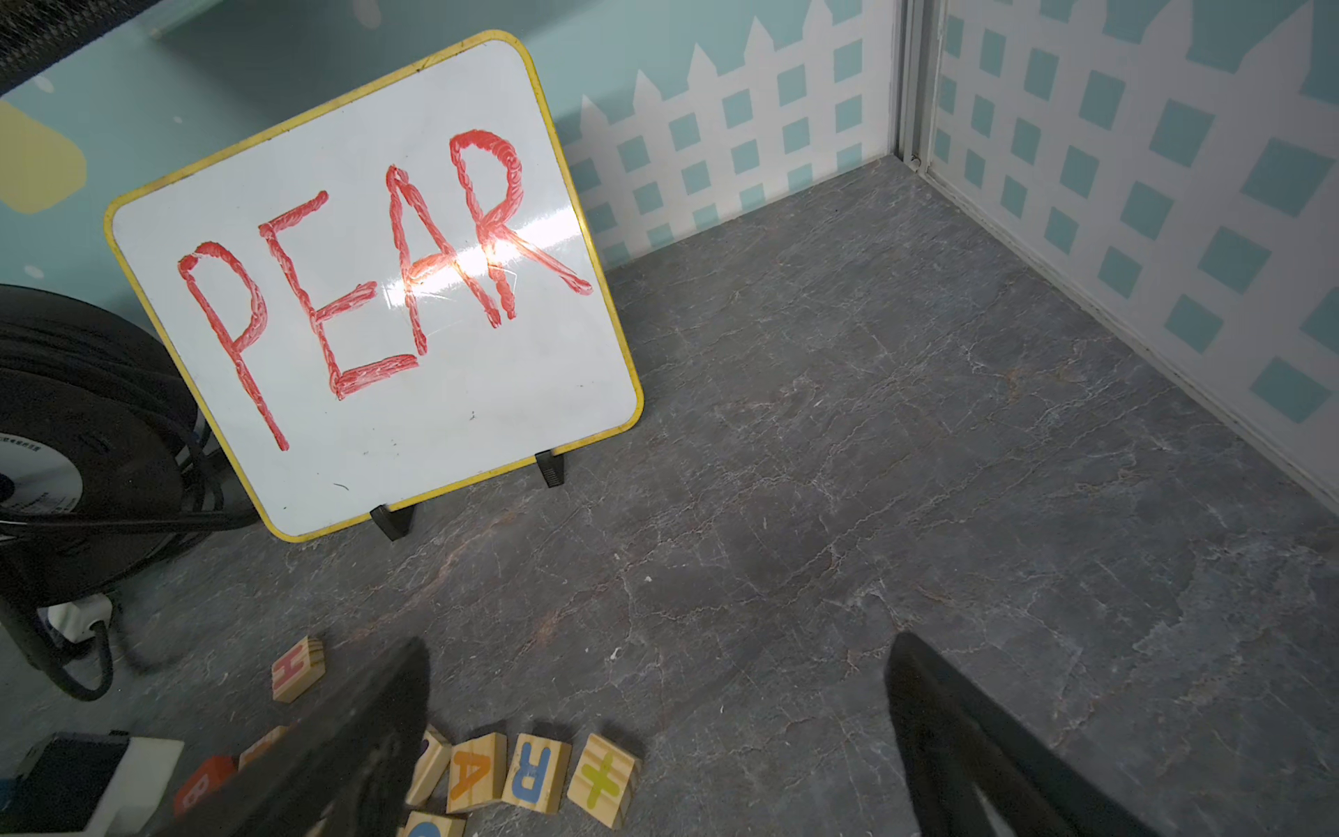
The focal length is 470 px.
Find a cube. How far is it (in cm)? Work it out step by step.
Position in the image: (476, 780)
Edge pixels: (449, 771), (506, 774)
Apparent size = √((506 - 449)² + (774 - 771)²) = 57 px
Real size ≈ 3.4 cm
Depth = focal length · real size / apparent size = 470 · 3.4 / 57 = 28.0 cm
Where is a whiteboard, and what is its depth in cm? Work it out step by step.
Position in the image: (392, 413)
Edge pixels: (194, 391), (583, 218)
Apparent size = √((583 - 194)² + (391 - 218)²) = 426 px
Real size ≈ 34.8 cm
Depth = focal length · real size / apparent size = 470 · 34.8 / 426 = 38.4 cm
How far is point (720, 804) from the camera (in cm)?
24.0
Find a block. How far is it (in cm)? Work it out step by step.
Position in the image: (602, 786)
Edge pixels: (576, 771), (633, 792)
Apparent size = √((633 - 576)² + (792 - 771)²) = 61 px
Real size ≈ 3.3 cm
Depth = focal length · real size / apparent size = 470 · 3.3 / 61 = 25.4 cm
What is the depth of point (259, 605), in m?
0.421
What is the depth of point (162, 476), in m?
0.425
